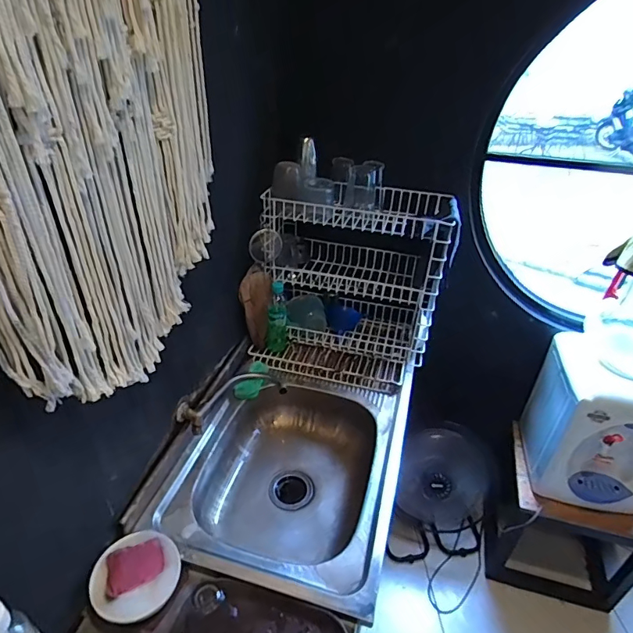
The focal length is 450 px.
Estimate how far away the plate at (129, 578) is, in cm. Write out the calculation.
Edge pixels: (134, 532), (134, 623)
True size ~ 16.0 cm
Apparent size = 623 - 532 = 91 px
Depth = focal length * true size / apparent size = 450 * 16.0 / 91 = 79.1 cm
